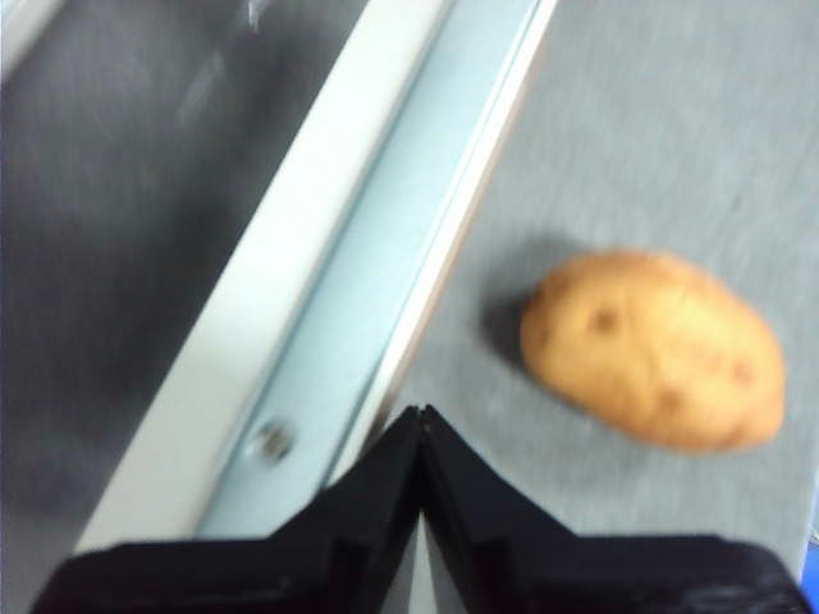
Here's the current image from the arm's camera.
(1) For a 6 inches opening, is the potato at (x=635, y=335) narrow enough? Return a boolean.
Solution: True
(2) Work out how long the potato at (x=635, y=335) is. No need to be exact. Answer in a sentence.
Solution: The estimate for the length of the potato at (x=635, y=335) is 4 inches.
